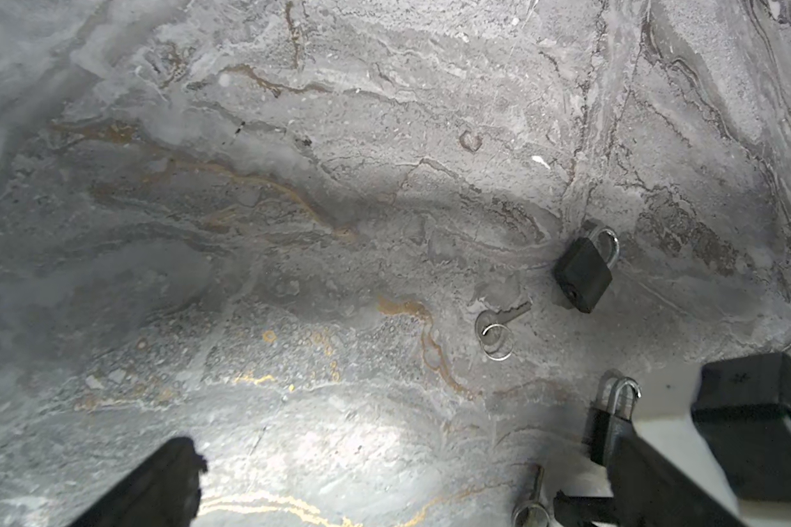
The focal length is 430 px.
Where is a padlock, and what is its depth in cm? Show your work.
Position in the image: (581, 270)
Opposite edges: (568, 249), (611, 282)
Span in the image = √((611 − 568)² + (282 − 249)²) = 54 px
Actual span ≈ 3.4 cm
Depth = focal length × actual span / span in the image = 430 × 3.4 / 54 = 27.1 cm
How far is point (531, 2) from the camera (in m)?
0.260
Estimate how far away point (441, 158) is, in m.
0.225
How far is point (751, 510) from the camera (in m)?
0.158
